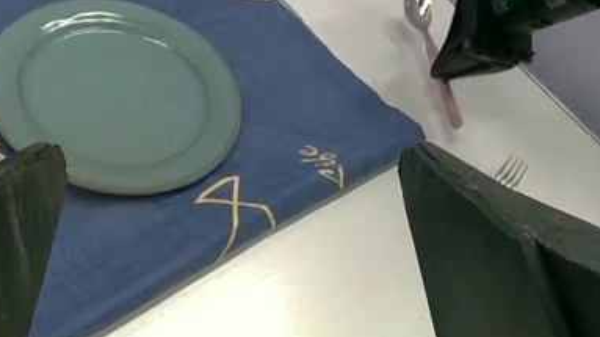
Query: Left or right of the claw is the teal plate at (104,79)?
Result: left
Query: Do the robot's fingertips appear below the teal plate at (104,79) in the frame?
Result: yes
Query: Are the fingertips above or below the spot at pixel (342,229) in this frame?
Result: above
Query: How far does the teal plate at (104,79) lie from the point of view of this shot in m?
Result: 0.540
